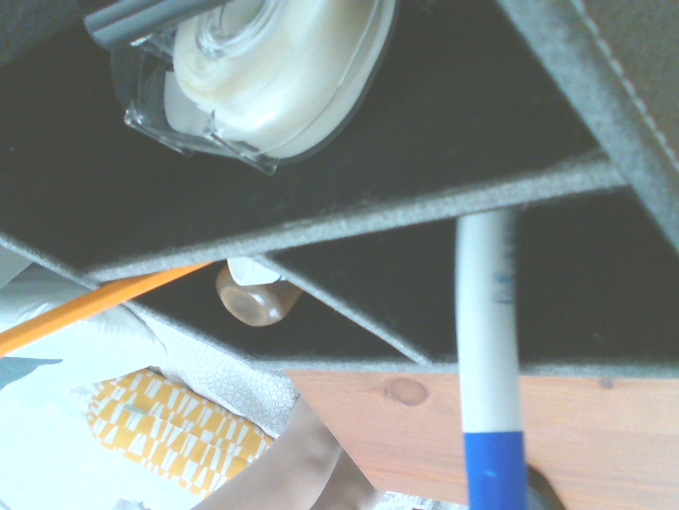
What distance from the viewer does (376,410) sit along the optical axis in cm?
37.5

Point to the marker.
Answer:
(485, 351)

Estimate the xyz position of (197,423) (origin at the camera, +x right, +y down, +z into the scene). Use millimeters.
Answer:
(-346, 421, 1564)

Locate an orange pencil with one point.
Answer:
[96, 308]

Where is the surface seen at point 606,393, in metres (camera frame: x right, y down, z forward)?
(0.109, 0.059, 0.267)

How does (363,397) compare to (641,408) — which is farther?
(363,397)

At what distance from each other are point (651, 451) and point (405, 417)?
0.426 ft

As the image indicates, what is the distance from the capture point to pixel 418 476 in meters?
0.409

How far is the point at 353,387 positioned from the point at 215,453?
1.296 m

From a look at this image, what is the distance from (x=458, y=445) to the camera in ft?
1.173

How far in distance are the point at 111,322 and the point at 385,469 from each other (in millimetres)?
816

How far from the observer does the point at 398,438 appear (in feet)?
1.267

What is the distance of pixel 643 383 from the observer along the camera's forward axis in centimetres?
25.1

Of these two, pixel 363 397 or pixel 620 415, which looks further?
pixel 363 397

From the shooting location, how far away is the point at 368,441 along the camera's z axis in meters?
0.410

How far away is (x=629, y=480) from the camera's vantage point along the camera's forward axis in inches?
11.82

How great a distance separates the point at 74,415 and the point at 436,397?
4.734 feet

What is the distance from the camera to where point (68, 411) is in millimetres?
1559

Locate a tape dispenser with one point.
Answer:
(255, 74)
